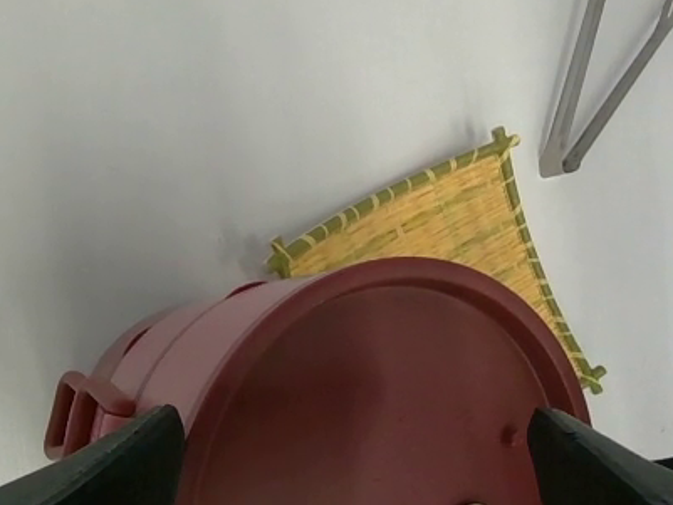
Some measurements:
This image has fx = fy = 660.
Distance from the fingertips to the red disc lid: 1.6 inches.
